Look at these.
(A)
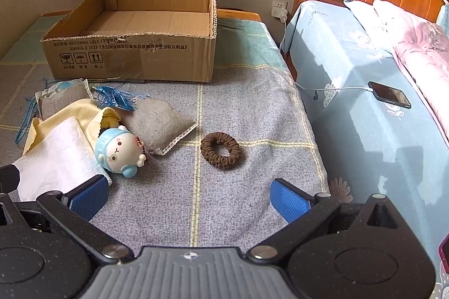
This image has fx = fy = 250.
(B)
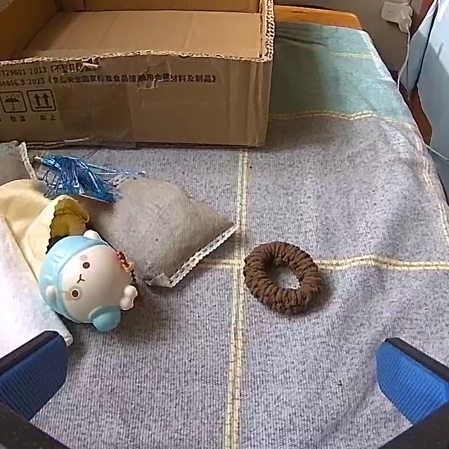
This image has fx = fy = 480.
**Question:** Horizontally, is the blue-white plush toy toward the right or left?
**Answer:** left

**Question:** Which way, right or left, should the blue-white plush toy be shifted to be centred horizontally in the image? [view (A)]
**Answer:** right

